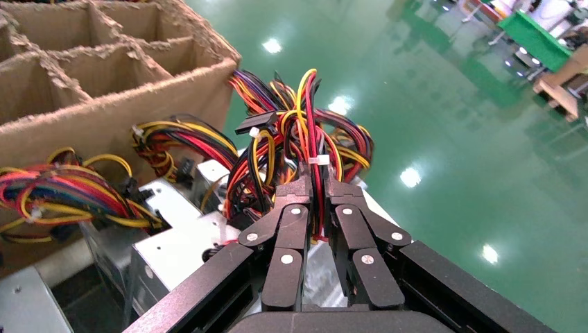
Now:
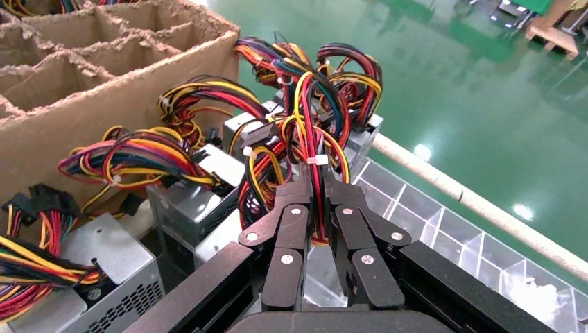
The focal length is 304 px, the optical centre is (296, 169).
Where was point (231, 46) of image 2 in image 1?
[226, 76]
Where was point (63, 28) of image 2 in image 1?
[47, 19]
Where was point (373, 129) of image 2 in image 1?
hidden
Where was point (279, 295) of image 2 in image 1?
on the gripper
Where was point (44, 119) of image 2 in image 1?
out of view
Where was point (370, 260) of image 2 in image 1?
on the gripper
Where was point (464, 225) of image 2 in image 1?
hidden
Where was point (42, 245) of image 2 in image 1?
out of view
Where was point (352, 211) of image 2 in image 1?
on the gripper
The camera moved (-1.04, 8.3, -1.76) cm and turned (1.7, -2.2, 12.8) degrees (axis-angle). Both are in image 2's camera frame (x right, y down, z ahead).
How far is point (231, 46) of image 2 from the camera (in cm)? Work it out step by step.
Same point in image 1: (226, 76)
Lens distortion: small
Corrected for the turn = (226, 76) rotated by (-1.7, 2.2, -12.8) degrees = (221, 103)
Parallax in y = 103 - 46 = 57 px
Pixels from centre = 103 - 169 = -66 px
Depth = (focal length · move down - pixels from centre · move ahead) / parallax = (304 · 8.3 - (-66) · (-1.76)) / 57 = (2523.2 - 116.16) / 57 = 2407.04 / 57 = 42.2 cm
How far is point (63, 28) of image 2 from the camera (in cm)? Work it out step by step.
Same point in image 1: (47, 19)
Lens distortion: small
Corrected for the turn = (47, 19) rotated by (-1.7, 2.2, -12.8) degrees = (44, 89)
Parallax in y = 89 - 28 = 61 px
Pixels from centre = 89 - 169 = -80 px
Depth = (focal length · move down - pixels from centre · move ahead) / parallax = (304 · 8.3 - (-80) · (-1.76)) / 61 = (2523.2 - 140.8) / 61 = 2382.4 / 61 = 39.1 cm
